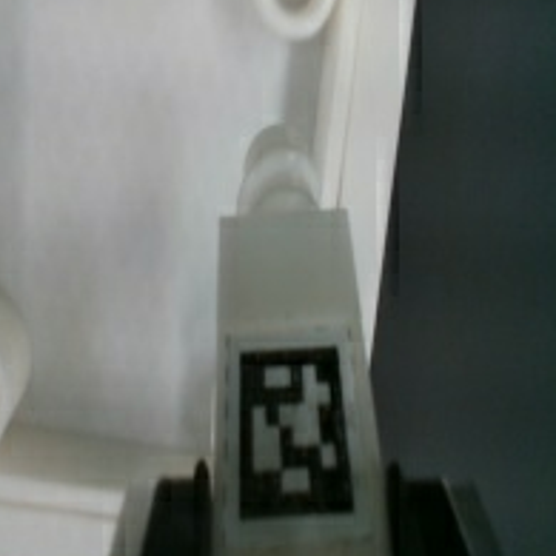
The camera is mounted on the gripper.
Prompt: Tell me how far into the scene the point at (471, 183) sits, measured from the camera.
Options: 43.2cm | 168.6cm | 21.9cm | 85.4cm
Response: 21.9cm

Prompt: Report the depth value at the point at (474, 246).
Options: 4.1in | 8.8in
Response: 8.8in

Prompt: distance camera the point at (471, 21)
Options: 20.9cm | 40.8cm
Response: 20.9cm

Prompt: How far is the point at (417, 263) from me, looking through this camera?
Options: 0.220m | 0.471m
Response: 0.220m

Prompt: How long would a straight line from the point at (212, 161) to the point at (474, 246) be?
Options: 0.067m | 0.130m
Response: 0.130m

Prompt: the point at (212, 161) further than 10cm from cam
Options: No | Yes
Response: Yes

